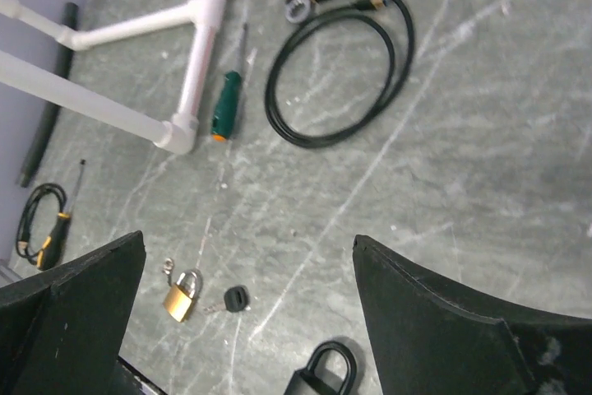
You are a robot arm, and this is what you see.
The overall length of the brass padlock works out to 61mm.
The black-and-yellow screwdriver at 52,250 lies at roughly 592mm from the camera.
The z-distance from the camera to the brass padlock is 418mm.
